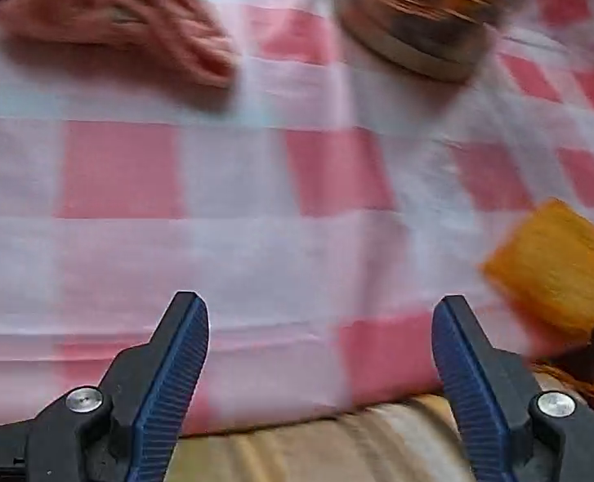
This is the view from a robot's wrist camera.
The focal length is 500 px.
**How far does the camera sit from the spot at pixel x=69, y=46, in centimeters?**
23.7 cm

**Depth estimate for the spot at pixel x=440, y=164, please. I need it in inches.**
11.3 in

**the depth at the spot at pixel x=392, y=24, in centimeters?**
29.8 cm

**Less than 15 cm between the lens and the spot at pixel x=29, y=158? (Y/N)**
N

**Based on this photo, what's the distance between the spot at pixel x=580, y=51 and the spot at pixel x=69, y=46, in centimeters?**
47.6 cm

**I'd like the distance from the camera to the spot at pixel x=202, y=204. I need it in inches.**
8.7 in

